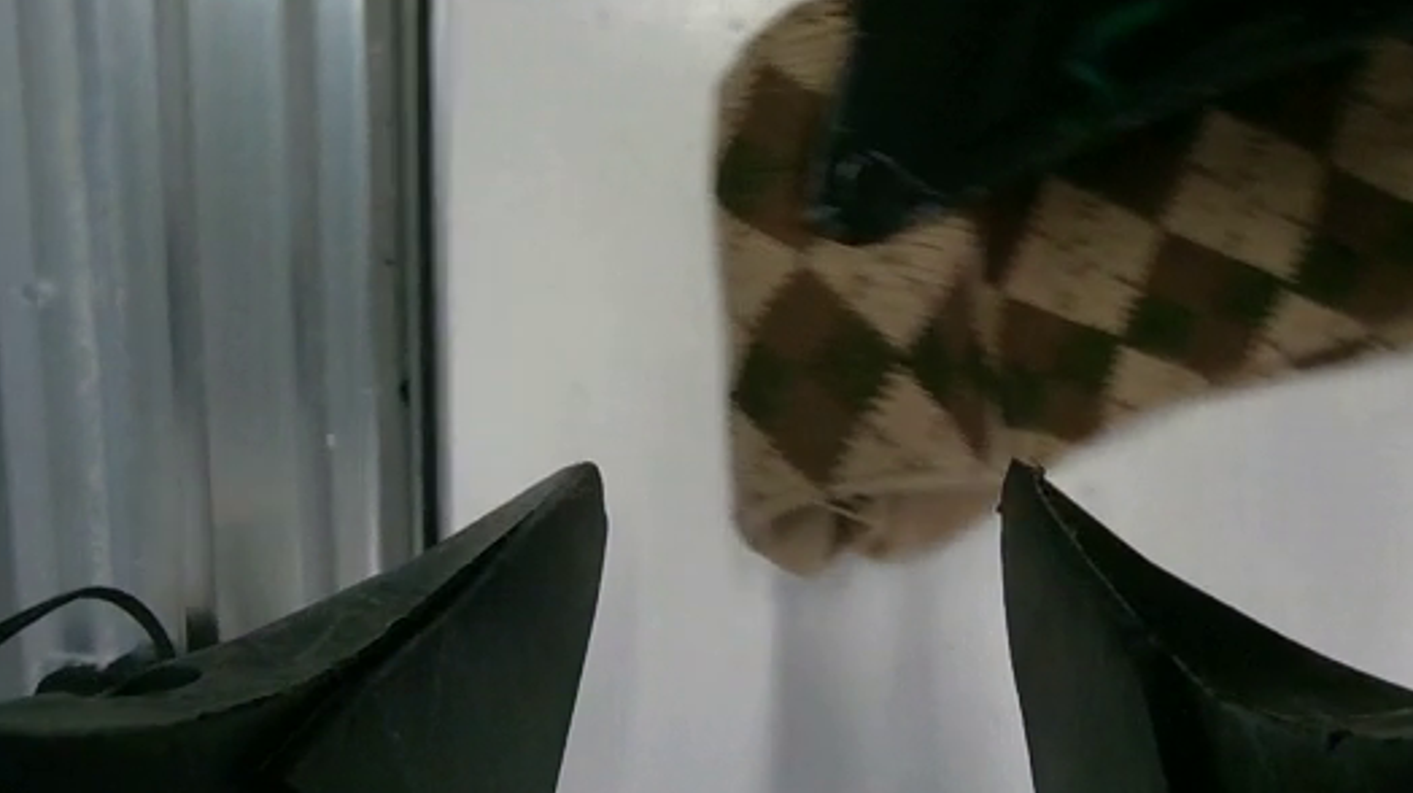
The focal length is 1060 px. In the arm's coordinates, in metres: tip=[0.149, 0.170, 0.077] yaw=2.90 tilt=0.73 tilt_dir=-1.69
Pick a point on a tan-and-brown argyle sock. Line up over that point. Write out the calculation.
Tan-and-brown argyle sock: pixel (1373, 200)
Going straight down, the gripper lands at: (815, 464)
Error right in the picture: about 0.098 m
Error up in the picture: about 0.042 m
Picture right, in the arm's axes = (cos(yaw), sin(yaw)) = (cos(2.90), sin(2.90)) = (-0.971, 0.239)
Picture up, in the arm's axes = (-sin(yaw), cos(yaw)) = (-0.239, -0.971)
Move = error right * picture right + error up * picture up = 0.098 * (-0.971, 0.239) + 0.042 * (-0.239, -0.971) = (-0.105, -0.017) m
Target = tip + move = (0.149, 0.170) + (-0.105, -0.017) = (0.044, 0.153) m
Length of the move = sqrt((-0.105)^2 + (-0.017)^2) = 0.106 m
Lined up to begin with (within 0.02 m)? 0.106 >= 0.02, so no
